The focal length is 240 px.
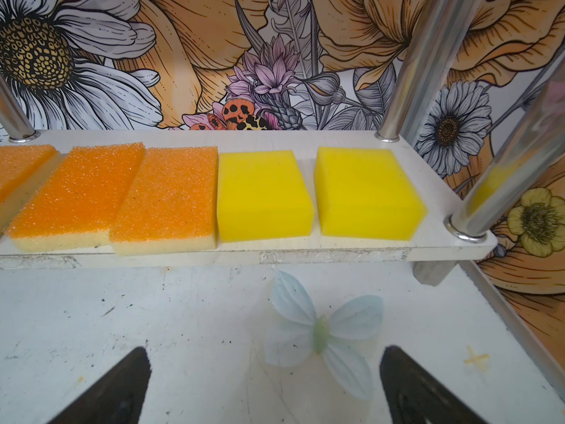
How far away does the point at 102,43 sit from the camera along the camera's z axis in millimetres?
322

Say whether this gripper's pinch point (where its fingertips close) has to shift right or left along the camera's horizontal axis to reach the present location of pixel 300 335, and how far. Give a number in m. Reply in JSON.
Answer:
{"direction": "right", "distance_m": 0.021}

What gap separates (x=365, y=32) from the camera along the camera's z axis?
36.7cm

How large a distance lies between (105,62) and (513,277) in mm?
577

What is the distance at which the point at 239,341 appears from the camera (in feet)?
0.635

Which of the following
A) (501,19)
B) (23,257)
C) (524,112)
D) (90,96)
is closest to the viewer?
(23,257)

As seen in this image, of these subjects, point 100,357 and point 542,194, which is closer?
point 100,357

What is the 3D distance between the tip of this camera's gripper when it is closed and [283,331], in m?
0.117

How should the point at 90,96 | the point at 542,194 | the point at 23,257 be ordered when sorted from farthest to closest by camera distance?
the point at 90,96 > the point at 542,194 > the point at 23,257

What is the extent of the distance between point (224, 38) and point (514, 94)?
0.366 m

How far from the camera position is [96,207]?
17.0 cm

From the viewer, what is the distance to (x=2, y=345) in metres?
0.173

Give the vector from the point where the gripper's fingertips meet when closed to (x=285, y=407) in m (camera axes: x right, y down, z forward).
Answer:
(0.008, 0.076, 0.072)

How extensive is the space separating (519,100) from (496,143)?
1.73 inches

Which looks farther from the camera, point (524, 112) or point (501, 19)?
point (501, 19)

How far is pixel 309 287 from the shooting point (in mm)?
235

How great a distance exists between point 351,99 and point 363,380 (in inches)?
15.25

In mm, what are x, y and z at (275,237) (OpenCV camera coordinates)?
(-6, 19, 184)

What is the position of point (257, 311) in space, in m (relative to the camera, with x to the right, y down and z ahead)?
(-0.024, 0.085, 0.213)

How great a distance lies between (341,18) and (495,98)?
219 millimetres

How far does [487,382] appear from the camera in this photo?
0.622 feet

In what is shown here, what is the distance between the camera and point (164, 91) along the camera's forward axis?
37.1 centimetres

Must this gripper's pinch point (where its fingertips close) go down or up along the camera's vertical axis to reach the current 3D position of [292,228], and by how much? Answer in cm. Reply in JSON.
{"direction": "up", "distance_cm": 4.2}

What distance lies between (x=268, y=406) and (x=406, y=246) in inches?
5.99

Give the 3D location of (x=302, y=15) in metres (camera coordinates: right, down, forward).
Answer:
(0.027, -0.254, 0.342)

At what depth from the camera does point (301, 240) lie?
187mm

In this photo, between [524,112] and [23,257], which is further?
[524,112]
